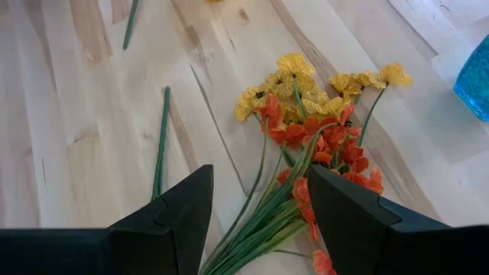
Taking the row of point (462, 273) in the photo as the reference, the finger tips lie above it.
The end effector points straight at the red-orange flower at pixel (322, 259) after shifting 0.049 m right and 0.099 m down.
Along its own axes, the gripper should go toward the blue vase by 0.183 m right and 0.020 m up.
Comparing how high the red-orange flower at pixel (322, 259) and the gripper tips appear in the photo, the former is lower.
